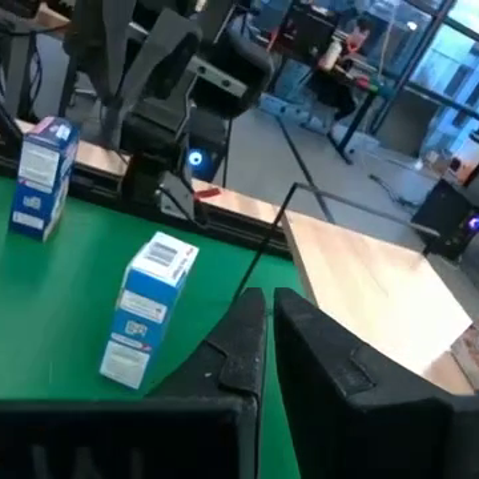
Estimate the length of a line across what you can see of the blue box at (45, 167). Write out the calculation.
True span ≈ 13.5 cm
Edges: (32, 235), (55, 118)
Span in pixels = √((55 − 32)² + (235 − 118)²) = 119 px
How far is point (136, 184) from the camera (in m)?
0.603
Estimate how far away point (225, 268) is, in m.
0.605
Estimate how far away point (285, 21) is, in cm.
354.3
